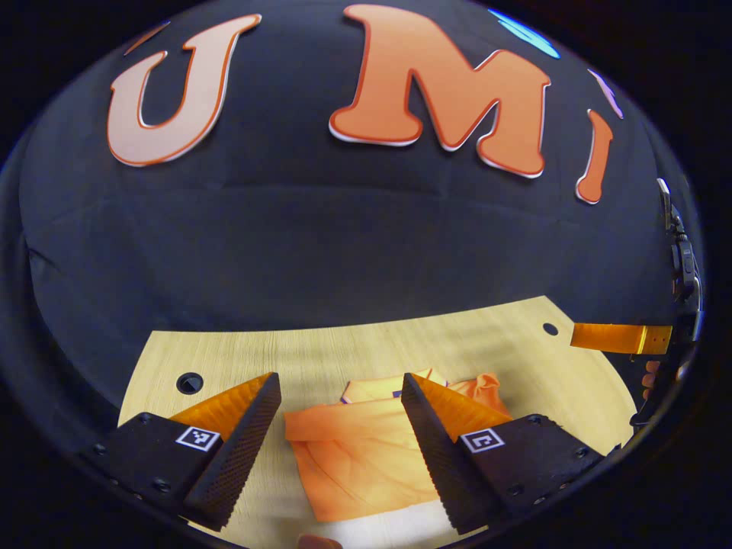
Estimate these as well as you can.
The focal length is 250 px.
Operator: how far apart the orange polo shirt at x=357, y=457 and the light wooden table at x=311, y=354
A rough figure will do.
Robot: ~23 cm
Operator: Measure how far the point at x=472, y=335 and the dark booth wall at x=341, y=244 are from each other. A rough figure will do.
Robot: Close to 37 cm.
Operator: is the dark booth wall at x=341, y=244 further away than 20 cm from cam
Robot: yes
